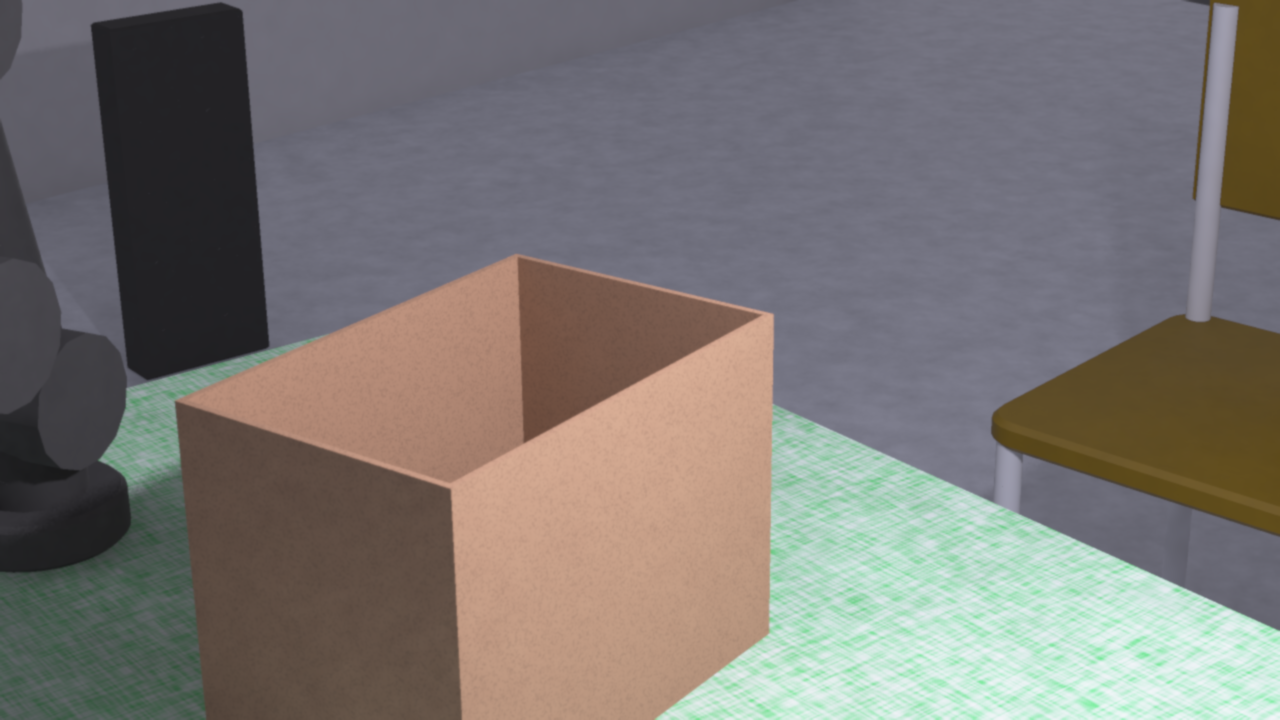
Q1. What is the distance between the camera and the spot at <136, 419>?
[1] 1.71 m [2] 0.44 m [3] 3.38 m [4] 0.86 m
A1. 1

Q2. What is the distance between the camera and the spot at <1191, 330>?
[1] 2.39 m [2] 1.12 m
A2. 1

Q3. What is the distance between the camera and the spot at <777, 501>?
[1] 1.55 m [2] 0.86 m
A3. 1

Q4. What is the distance between the camera and the spot at <416, 278>?
[1] 3.95 m [2] 6.50 m [3] 10.70 m [4] 2.40 m
A4. 1

Q5. What is the distance between the camera and the spot at <823, 33>?
[1] 5.74 m [2] 4.10 m
A5. 1

Q6. What is the distance between the camera and the spot at <779, 213>?
[1] 2.33 m [2] 4.29 m
A6. 2

